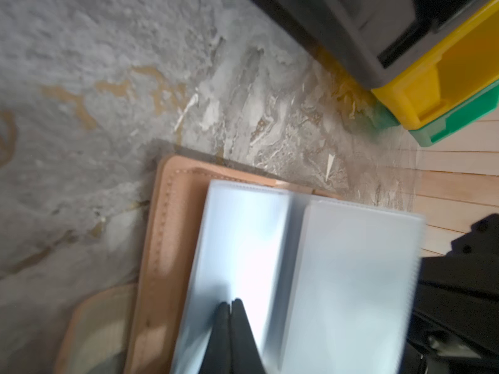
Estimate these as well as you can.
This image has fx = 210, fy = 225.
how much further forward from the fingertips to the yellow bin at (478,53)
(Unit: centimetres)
11.9
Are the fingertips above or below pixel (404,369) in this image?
above
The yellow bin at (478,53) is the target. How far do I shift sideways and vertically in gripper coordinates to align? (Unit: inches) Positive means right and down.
[7.2, -4.1]
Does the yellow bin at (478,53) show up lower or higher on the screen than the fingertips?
higher
